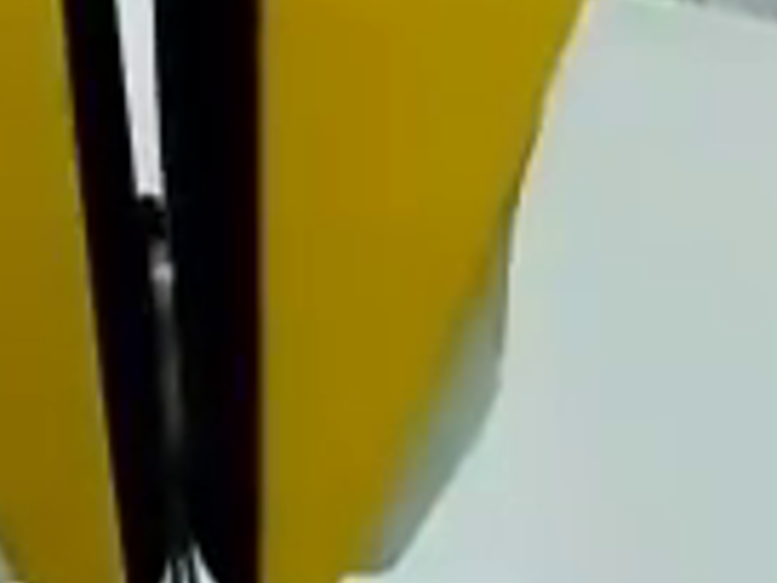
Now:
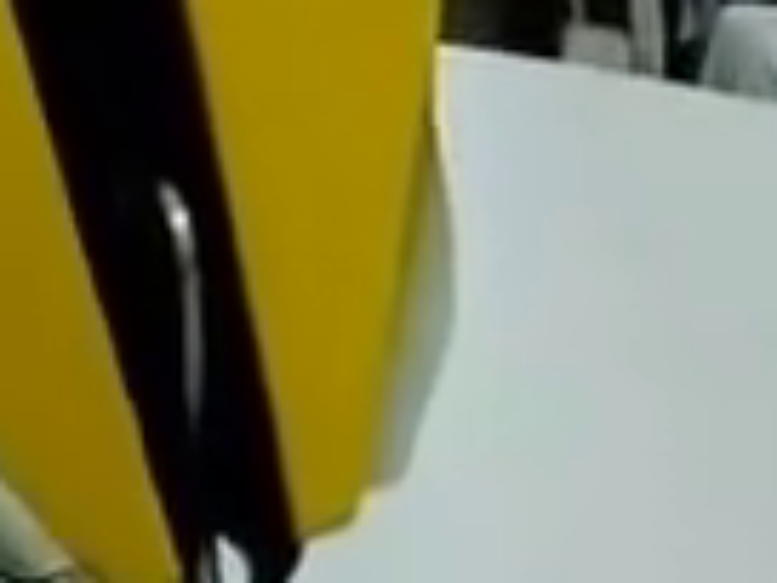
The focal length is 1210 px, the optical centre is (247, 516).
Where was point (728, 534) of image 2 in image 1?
hidden
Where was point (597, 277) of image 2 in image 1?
hidden
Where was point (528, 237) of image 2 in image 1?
hidden
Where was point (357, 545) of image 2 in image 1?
hidden
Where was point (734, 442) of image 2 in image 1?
hidden
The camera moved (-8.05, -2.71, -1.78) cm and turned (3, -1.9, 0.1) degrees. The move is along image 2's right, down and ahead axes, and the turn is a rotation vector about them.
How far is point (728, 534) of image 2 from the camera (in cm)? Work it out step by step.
In image 1: hidden, so can't triangulate
Depth ≈ 34.3 cm
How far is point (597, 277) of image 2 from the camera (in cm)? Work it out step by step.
In image 1: hidden, so can't triangulate
Depth ≈ 46.4 cm
